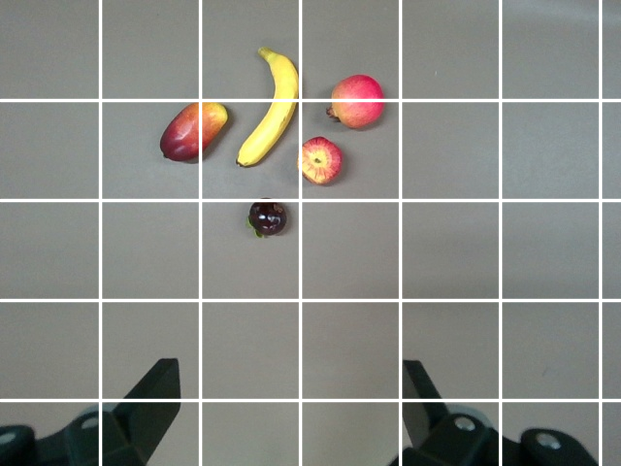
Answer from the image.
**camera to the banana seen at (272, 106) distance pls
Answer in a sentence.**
Relative to the camera, the banana seen at (272, 106) sits at a depth of 58.4 centimeters.

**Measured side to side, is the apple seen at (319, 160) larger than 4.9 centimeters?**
Yes.

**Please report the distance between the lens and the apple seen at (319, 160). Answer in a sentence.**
The range from the camera to the apple seen at (319, 160) is 56.1 centimeters.

